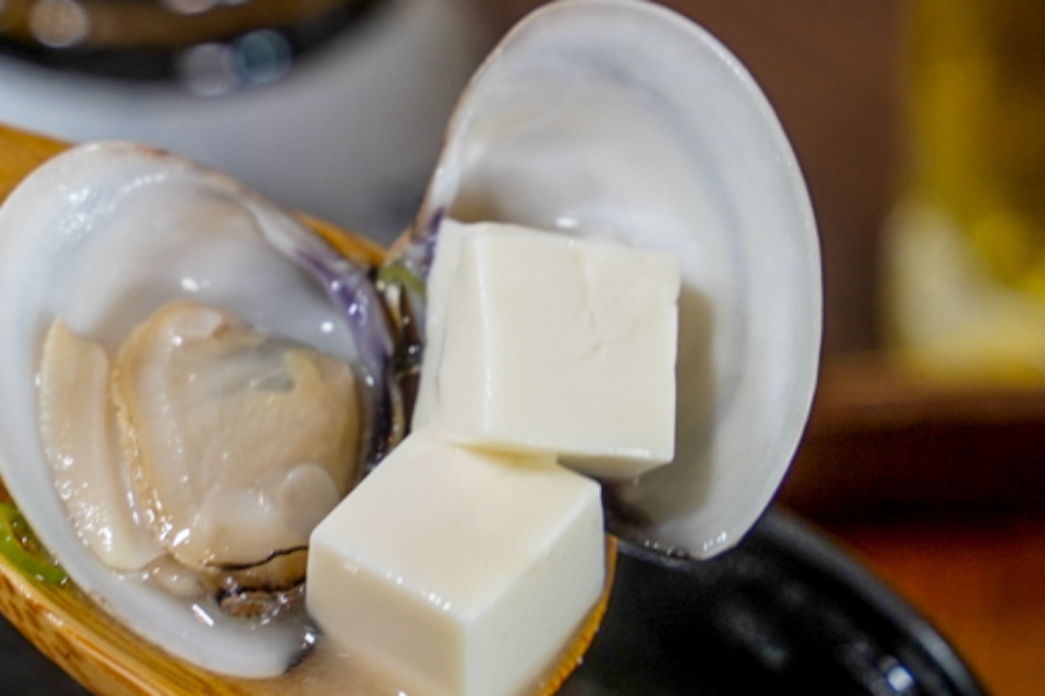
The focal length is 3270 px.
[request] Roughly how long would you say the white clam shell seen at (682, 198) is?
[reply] 3.8 centimeters
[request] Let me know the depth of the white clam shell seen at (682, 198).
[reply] 23.3 centimeters
